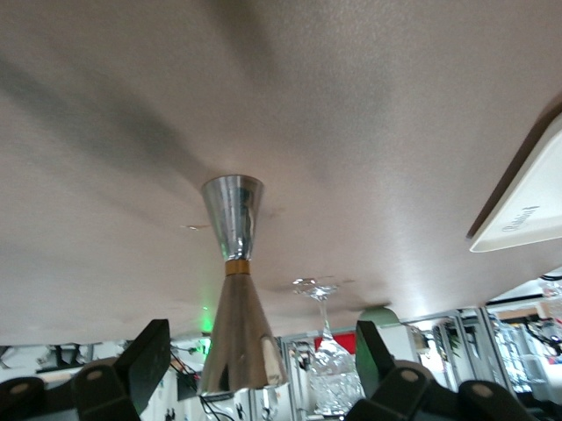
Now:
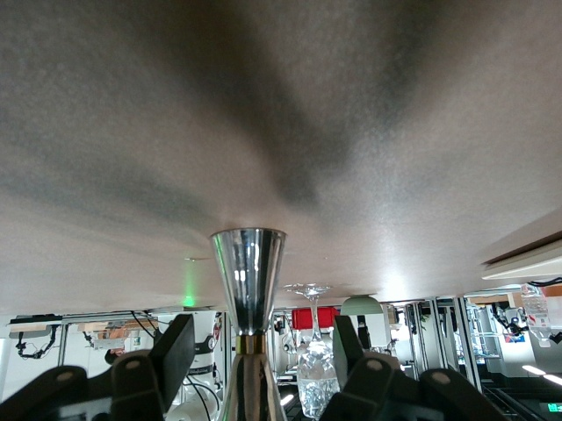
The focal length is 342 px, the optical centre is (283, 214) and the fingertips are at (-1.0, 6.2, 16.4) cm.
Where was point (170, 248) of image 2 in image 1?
[169, 208]
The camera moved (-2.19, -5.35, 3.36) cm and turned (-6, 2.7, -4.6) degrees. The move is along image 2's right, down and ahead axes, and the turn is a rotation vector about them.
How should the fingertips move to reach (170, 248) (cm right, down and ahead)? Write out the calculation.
Same point in image 1: (169, 208)
Lens distortion: small
With the camera's turn undone = (169, 208) rotated by (6, -2.7, 4.6) degrees = (152, 162)
Disparity in y = 162 − 248 = -86 px
Pixels from centre = 162 − 214 = -52 px
Depth = (focal length × move down − pixels from centre × move ahead) / disparity = (342 × (-5.35) − (-52) × 3.36) / (-86) = (-1829.7 − (-174.72)) / (-86) = -1654.98 / (-86) = 19.2 cm
Right of the camera = (x − centre x) × depth / focal length = (170 − 283) × 19.2 / 342 = -6.3 cm
Down from the camera = (y − centre y) × depth / focal length = (248 − 214) × 19.2 / 342 = 1.9 cm
Offset = (right, down, depth) − fingertips = (-6.3, 1.9, 19.2) − (-1.0, 6.2, 16.4) = (-5.3, -4.3, 2.8) cm
Between the fingers? no
